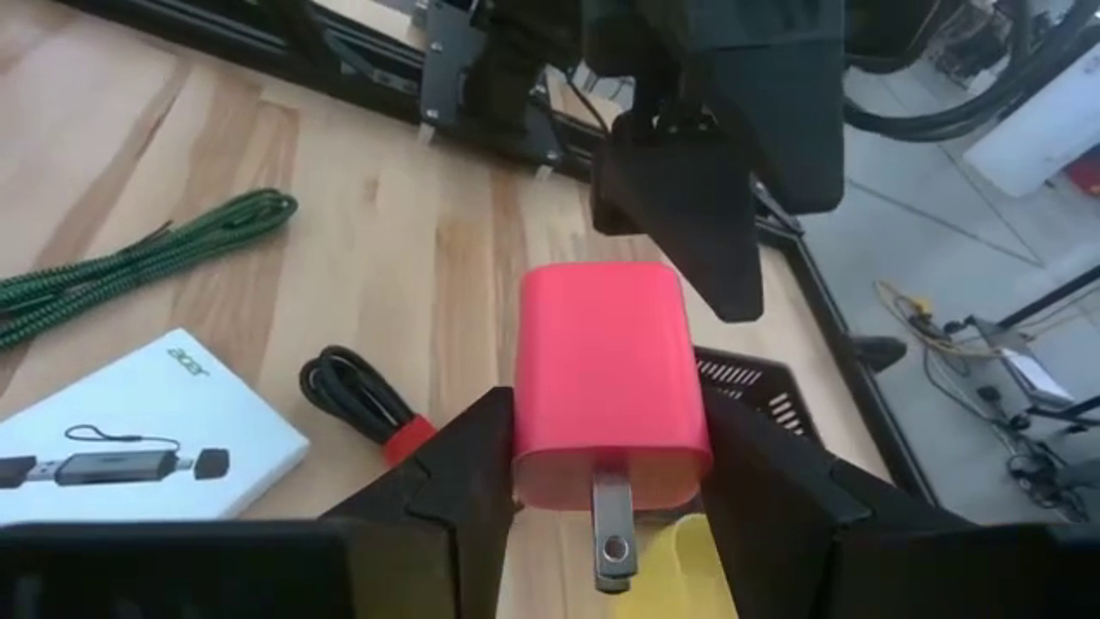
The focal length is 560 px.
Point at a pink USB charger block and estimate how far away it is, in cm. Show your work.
Position in the image: (611, 387)
Edges: (610, 261), (614, 540)
Size in the image = √((614 − 610)² + (540 − 261)²) = 279 px
Real size ≈ 4.9 cm
Distance = focal length × real size ÷ size in the image = 560 × 4.9 ÷ 279 = 9.8 cm
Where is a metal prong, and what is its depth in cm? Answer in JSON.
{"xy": [611, 532], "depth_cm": 8.6}
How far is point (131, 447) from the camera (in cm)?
22.2
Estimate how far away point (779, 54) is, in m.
0.112
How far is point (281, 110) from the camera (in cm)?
40.6
